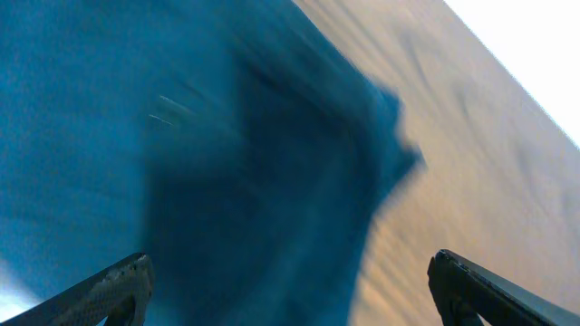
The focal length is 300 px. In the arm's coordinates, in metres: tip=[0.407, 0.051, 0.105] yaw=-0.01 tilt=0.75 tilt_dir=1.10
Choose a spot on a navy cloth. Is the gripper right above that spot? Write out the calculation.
Navy cloth: at (202, 150)
Where the gripper would land: (224, 243)
Offset right in the image ≈ -0.019 m
Offset up in the image ≈ 0.064 m
Image right, in the arm's axes = (cos(yaw), sin(yaw)) = (cos(-0.01), sin(-0.01)) = (1.000, -0.010)
Image up, in the arm's axes = (-sin(yaw), cos(yaw)) = (0.010, 1.000)
Move = offset right · image right + offset up · image up = -0.019 · (1.000, -0.010) + 0.064 · (0.010, 1.000) = (-0.018, 0.064) m
Goal = tip + move = (0.407, 0.051) + (-0.018, 0.064) = (0.389, 0.115) m
Distance to move = √((-0.018)² + 0.064²) = 0.066 m
Lined up (within 0.02 m)? 0.066 ≥ 0.02, so no
